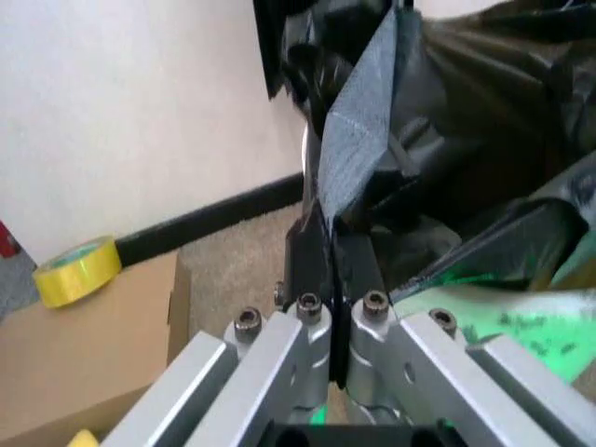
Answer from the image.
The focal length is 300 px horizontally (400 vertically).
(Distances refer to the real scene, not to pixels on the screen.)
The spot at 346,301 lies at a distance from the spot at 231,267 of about 0.498 meters.
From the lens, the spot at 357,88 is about 0.122 meters away.
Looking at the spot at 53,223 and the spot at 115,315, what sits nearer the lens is the spot at 115,315.
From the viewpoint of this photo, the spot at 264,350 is 0.071 meters away.
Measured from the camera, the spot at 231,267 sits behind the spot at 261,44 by 0.154 meters.
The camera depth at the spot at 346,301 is 0.091 meters.
